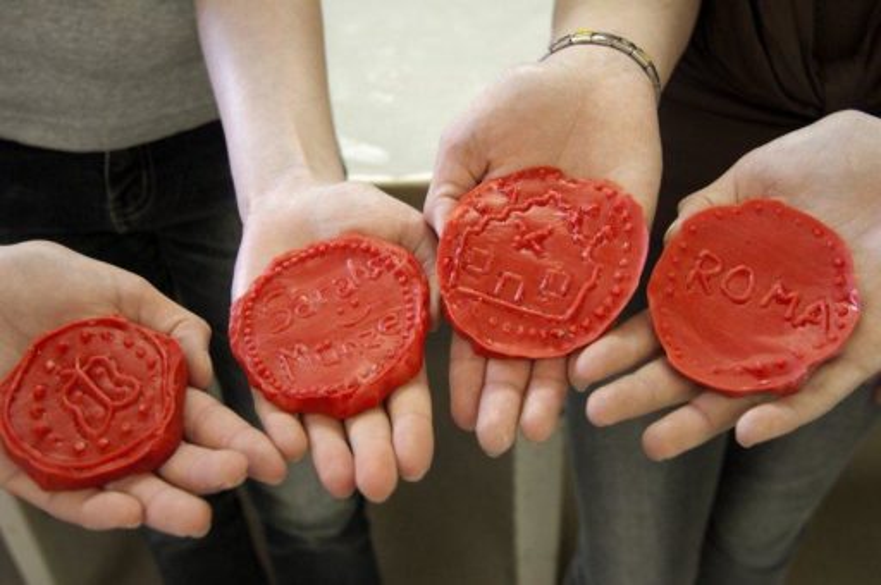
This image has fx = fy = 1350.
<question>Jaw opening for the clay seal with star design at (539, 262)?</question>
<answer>The clay seal with star design at (539, 262): about 8.9 cm.</answer>
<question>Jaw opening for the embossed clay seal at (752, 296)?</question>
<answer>The embossed clay seal at (752, 296): about 8.3 cm.</answer>
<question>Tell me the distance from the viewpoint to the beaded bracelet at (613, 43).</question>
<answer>Estimated at 59.7 cm.</answer>
